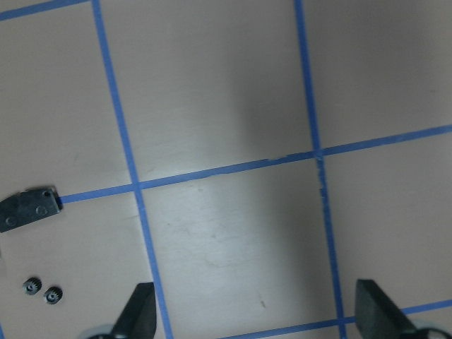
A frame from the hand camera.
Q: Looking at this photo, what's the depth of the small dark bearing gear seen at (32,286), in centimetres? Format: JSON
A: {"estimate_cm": 44.7}
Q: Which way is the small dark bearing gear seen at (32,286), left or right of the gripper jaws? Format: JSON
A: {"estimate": "left"}
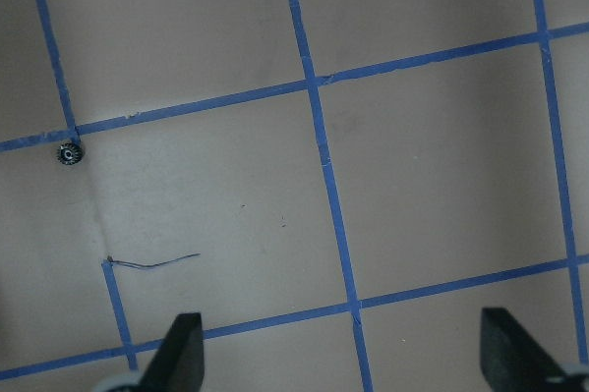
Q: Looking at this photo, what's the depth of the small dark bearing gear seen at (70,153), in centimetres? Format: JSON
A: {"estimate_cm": 46.0}
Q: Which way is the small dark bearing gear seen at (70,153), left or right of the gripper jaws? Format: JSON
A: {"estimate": "left"}
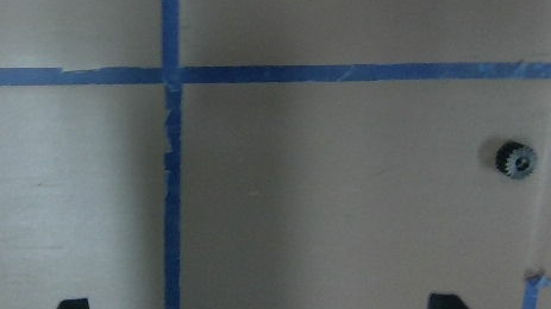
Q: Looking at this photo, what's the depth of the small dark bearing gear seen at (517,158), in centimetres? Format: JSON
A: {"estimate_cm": 34.5}
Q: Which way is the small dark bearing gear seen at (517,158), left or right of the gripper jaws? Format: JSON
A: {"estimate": "right"}
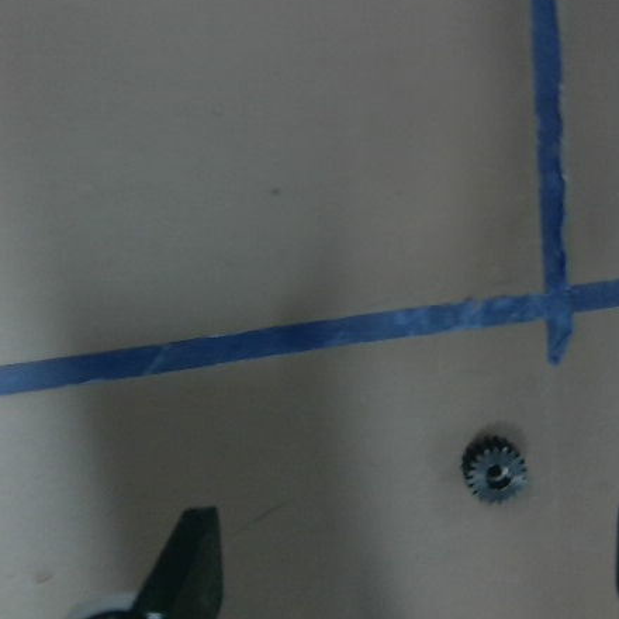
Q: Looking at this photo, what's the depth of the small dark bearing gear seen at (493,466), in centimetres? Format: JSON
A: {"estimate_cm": 23.4}
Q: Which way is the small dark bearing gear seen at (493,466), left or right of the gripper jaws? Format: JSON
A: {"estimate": "right"}
